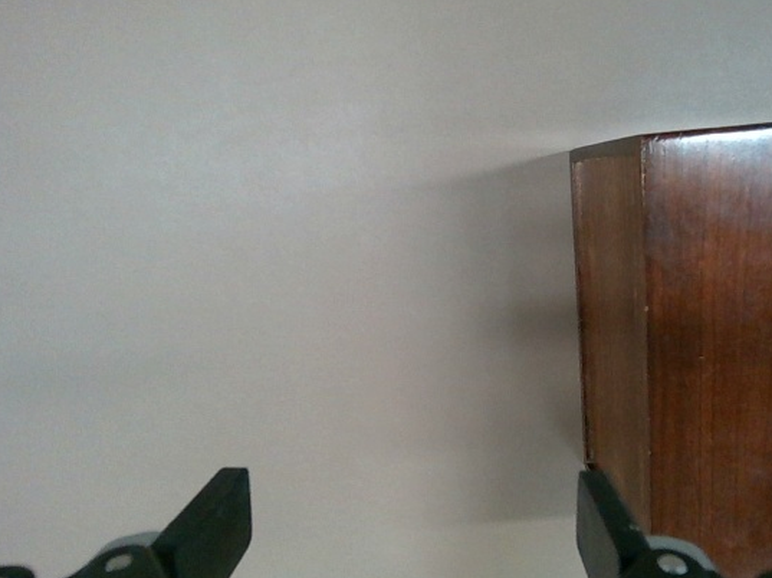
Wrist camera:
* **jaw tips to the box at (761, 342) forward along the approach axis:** 8.6 in
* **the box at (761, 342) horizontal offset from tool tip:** 8.8 in to the right
